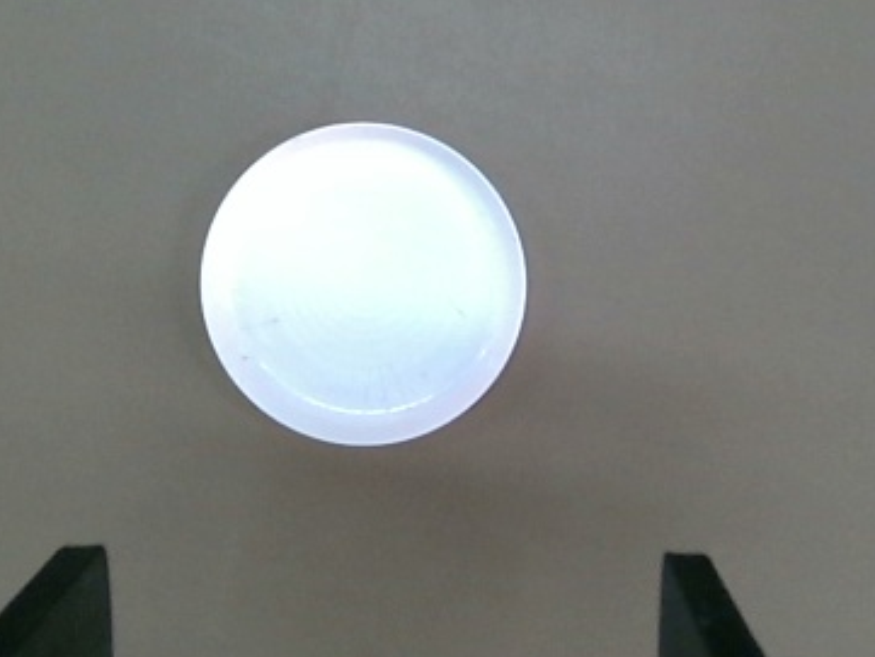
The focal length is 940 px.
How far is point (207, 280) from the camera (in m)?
0.539
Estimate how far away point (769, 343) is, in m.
0.561
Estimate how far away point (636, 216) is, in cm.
55.5
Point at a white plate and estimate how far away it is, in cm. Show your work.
Location: (362, 253)
Edges: (202, 284), (524, 284)
Size in the image = 524 - 202 = 322 px
Real size ~ 18.6 cm
Depth = focal length * real size / size in the image = 940 * 18.6 / 322 = 54.3 cm
